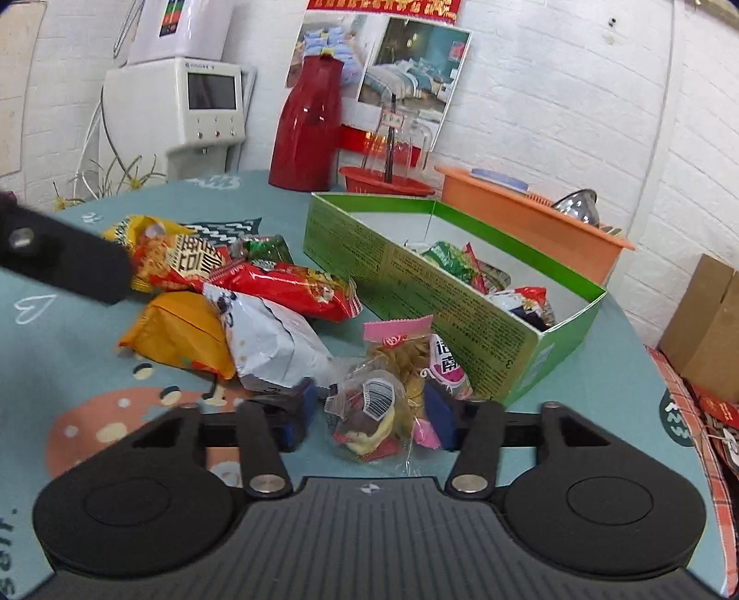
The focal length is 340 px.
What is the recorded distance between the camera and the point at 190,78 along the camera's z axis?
22.15 inches

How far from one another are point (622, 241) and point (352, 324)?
0.374 m

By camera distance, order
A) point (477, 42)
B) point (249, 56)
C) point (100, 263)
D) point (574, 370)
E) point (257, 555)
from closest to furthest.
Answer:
point (257, 555)
point (100, 263)
point (574, 370)
point (477, 42)
point (249, 56)

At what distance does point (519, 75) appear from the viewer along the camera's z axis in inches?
20.87

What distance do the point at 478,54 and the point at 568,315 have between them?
0.549 meters

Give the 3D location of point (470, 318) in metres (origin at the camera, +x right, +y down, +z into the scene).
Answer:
(0.064, 0.012, 0.219)

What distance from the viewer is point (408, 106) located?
2.020 ft

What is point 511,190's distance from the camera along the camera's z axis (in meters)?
0.472

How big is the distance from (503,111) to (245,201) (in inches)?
20.34

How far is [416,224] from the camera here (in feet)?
1.561

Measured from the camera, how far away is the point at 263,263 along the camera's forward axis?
0.279 metres

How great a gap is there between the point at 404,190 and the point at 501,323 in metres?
0.404

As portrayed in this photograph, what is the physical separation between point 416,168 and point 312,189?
212mm

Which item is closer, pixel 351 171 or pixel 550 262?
pixel 550 262

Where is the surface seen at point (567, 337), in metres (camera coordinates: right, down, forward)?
(0.156, 0.029, 0.242)

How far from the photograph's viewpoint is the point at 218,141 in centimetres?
69.7

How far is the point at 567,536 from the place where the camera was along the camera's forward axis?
0.038 m

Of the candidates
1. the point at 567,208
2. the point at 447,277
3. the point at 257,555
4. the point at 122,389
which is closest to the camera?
the point at 257,555

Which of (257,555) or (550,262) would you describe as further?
(550,262)

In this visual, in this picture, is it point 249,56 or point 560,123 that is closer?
point 560,123

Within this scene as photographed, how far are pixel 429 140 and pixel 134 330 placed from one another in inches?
23.14

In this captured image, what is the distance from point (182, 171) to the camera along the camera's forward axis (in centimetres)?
67.3

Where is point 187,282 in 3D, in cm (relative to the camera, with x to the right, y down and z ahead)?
(-13.0, -1.3, 21.9)
